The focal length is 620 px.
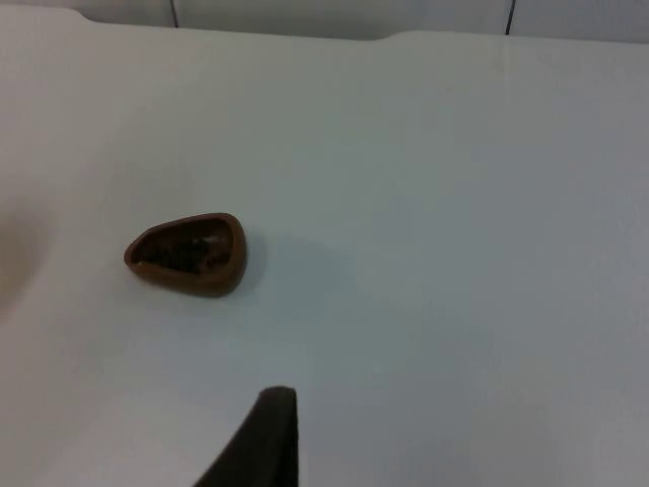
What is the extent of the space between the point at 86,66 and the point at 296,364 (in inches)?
17.92

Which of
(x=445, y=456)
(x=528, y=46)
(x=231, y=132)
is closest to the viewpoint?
(x=445, y=456)

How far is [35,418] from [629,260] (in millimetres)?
455

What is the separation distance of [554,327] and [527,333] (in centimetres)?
2.1

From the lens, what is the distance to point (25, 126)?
626 millimetres

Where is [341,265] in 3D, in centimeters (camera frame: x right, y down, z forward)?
(1.5, 0.3, 50.0)

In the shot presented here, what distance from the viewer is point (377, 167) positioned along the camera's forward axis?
57.4 centimetres

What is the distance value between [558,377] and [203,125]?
1.327ft

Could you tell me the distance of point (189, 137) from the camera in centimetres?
60.9

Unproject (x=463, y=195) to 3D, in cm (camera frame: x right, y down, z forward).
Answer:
(12.4, -5.8, 54.7)

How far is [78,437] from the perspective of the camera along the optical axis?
41.1cm

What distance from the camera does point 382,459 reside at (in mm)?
395

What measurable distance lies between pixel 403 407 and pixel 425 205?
19.5 centimetres

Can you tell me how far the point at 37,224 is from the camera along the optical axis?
53.7 cm

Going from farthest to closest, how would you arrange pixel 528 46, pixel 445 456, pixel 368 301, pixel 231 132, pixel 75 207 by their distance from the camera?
1. pixel 528 46
2. pixel 231 132
3. pixel 75 207
4. pixel 368 301
5. pixel 445 456

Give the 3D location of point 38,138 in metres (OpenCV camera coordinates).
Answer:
(-0.280, -0.121, 0.612)

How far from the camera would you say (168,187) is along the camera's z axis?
56.4 centimetres

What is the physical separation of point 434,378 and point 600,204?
23.2cm

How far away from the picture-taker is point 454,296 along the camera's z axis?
476 mm

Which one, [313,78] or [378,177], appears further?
[313,78]

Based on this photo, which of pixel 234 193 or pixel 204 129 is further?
pixel 204 129

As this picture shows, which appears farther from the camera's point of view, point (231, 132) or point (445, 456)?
point (231, 132)

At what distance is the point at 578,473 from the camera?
0.386m
